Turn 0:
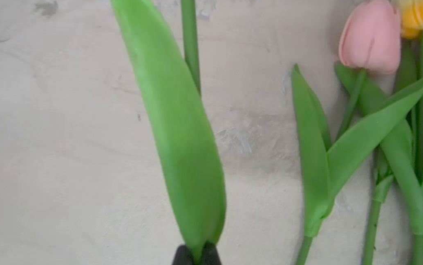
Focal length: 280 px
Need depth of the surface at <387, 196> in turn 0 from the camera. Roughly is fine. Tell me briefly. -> 19 centimeters from the camera.
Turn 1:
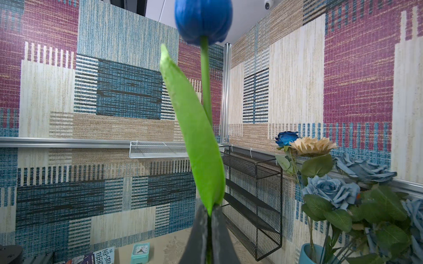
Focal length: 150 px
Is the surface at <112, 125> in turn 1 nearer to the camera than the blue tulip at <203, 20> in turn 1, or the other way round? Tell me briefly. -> Going with the blue tulip at <203, 20> in turn 1.
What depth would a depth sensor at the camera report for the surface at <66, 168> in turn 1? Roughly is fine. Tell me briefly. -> Its depth is about 57 centimeters.
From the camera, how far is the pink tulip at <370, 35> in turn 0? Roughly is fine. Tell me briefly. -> Maybe 17 centimeters.
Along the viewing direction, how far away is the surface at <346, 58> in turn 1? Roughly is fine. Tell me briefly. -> Close to 39 centimeters.
